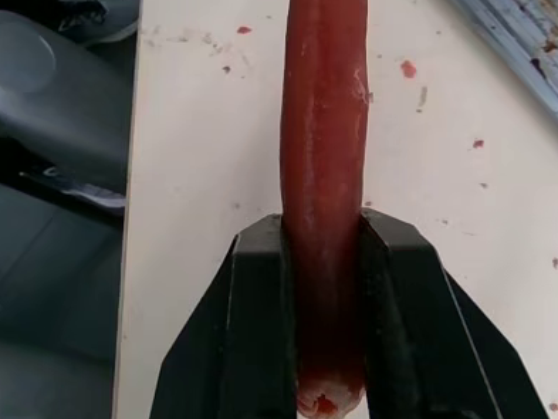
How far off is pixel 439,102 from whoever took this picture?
Around 0.228 m
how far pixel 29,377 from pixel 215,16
Around 0.240 m
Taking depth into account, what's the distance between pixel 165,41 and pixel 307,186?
Around 0.189 m
